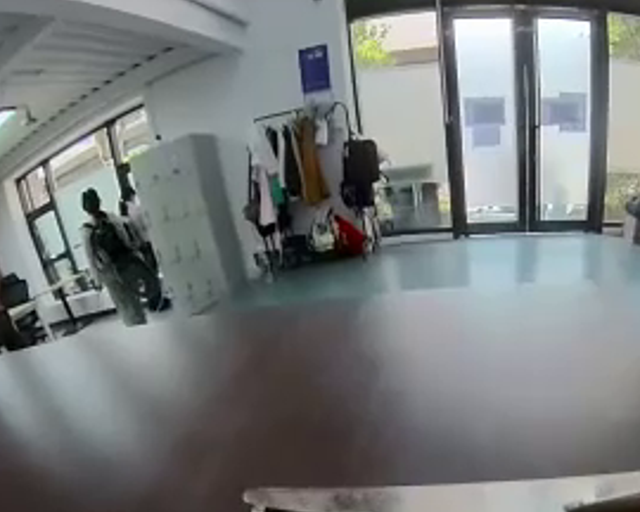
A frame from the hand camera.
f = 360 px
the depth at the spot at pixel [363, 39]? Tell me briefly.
Approximately 3.63 meters.
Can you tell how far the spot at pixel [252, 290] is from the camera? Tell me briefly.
Depth: 3.58 meters.
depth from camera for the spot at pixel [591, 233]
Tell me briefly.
3.16 meters.
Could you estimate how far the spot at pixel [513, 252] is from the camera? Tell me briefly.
Its depth is about 2.94 meters.
